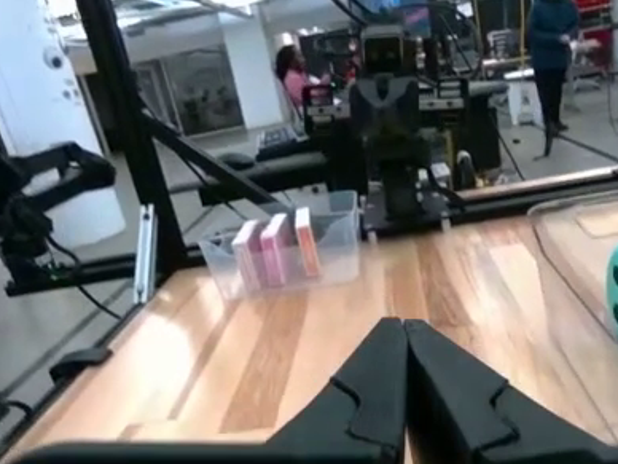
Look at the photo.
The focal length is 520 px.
Q: what depth is the spot at (250,13) at
Roughly is fine.
A: The z-distance from the camera to the spot at (250,13) is 537 cm.
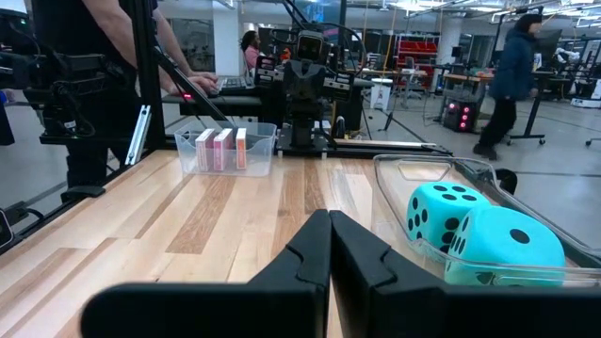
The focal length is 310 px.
Q: what depth is the spot at (21,72) at
Roughly is fine.
A: The z-distance from the camera to the spot at (21,72) is 61 cm.
